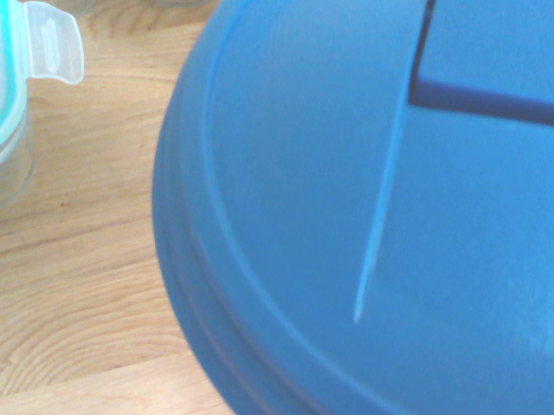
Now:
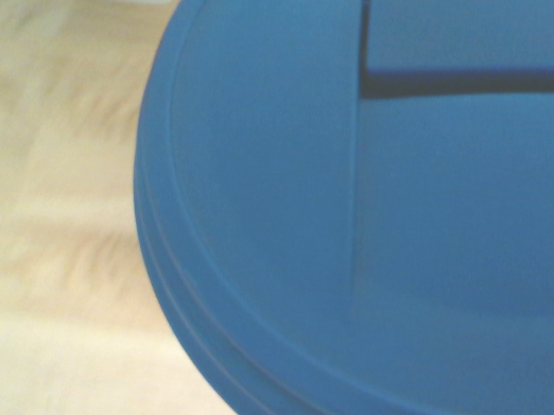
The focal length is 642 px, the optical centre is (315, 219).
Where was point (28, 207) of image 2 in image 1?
out of view
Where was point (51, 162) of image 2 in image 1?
out of view
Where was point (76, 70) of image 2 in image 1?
out of view
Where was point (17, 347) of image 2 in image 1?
out of view
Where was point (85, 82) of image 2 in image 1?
out of view
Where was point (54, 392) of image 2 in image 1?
out of view
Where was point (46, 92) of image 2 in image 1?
out of view
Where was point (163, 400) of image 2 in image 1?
out of view
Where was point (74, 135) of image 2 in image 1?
out of view
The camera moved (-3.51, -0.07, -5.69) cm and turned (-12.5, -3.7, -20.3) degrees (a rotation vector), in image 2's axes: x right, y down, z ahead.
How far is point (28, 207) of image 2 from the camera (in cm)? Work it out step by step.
In image 1: out of view, so can't triangulate
Depth by eye ≈ 35.3 cm
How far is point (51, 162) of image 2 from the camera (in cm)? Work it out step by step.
In image 1: out of view, so can't triangulate
Depth by eye ≈ 35.9 cm
